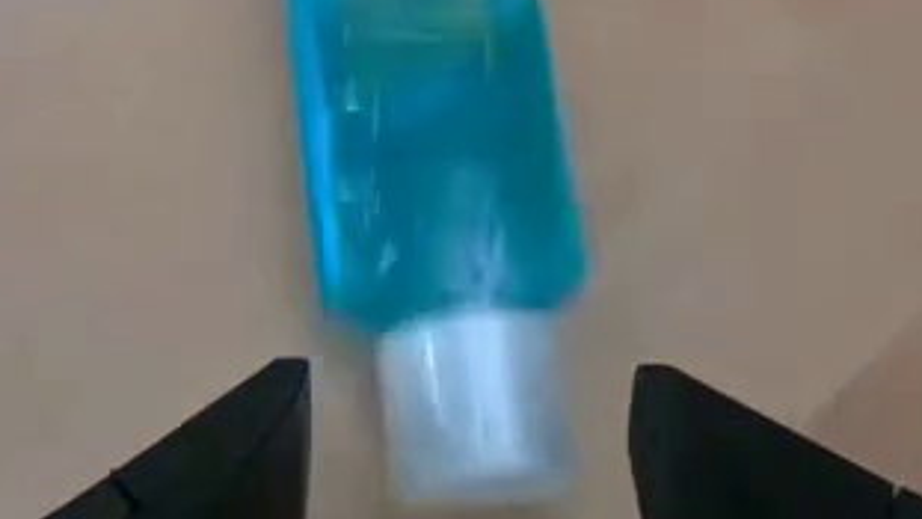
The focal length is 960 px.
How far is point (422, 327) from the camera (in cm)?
11.8
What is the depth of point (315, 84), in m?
0.134
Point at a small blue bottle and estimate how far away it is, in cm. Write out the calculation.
Location: (440, 179)
Edges: (309, 208), (571, 177)
Apparent size = sqrt((571 - 309)^2 + (208 - 177)^2) = 264 px
Physical size ≈ 3.6 cm
Depth = focal length * physical size / apparent size = 960 * 3.6 / 264 = 13.1 cm
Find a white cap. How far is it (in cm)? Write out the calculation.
Location: (472, 378)
Edges: (463, 313), (488, 501)
Apparent size = sqrt((488 - 463)^2 + (501 - 313)^2) = 190 px
Physical size ≈ 2.4 cm
Depth = focal length * physical size / apparent size = 960 * 2.4 / 190 = 12.1 cm
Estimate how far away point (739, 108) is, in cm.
15.8
